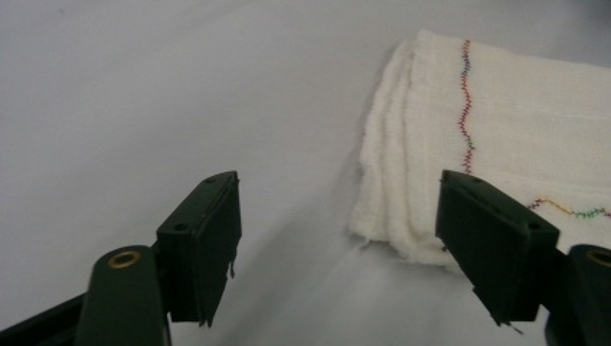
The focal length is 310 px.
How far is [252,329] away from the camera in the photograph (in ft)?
0.39

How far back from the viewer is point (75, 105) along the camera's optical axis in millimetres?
163

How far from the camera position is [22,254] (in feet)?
0.41

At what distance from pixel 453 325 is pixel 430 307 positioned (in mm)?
11

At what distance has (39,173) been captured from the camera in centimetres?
14.3

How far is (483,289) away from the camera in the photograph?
77 mm

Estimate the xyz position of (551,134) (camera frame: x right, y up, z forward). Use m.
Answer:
(0.127, 0.020, 0.161)

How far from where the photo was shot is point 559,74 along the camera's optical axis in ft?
0.60

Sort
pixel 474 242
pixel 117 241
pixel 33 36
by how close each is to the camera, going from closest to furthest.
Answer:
1. pixel 474 242
2. pixel 117 241
3. pixel 33 36

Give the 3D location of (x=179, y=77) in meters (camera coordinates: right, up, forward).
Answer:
(-0.073, 0.055, 0.179)

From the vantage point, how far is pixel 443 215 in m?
0.09

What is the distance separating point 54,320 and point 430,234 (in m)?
0.12

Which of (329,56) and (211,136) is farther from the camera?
(329,56)

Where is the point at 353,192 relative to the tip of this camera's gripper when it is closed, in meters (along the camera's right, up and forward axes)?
(0.014, -0.002, 0.039)

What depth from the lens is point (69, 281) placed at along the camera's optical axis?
0.12m

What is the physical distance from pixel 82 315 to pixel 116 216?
0.10 metres

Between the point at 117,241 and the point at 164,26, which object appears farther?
the point at 164,26

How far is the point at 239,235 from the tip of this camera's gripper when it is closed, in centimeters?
3.6

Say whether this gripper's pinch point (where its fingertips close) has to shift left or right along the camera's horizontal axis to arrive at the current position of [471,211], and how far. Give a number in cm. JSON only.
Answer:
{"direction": "right", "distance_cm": 3.4}

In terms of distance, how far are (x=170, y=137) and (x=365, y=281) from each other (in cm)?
11.7

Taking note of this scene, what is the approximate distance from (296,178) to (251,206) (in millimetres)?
26

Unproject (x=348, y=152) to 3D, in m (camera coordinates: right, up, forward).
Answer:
(0.022, 0.011, 0.164)

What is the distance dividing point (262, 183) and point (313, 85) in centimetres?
7.1

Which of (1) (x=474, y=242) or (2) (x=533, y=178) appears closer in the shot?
(1) (x=474, y=242)

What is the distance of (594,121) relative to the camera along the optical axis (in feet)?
0.55

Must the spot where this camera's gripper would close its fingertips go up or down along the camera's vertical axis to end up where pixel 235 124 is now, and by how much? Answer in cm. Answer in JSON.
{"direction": "up", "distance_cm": 3.3}

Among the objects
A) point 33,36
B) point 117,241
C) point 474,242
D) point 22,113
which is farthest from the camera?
point 33,36
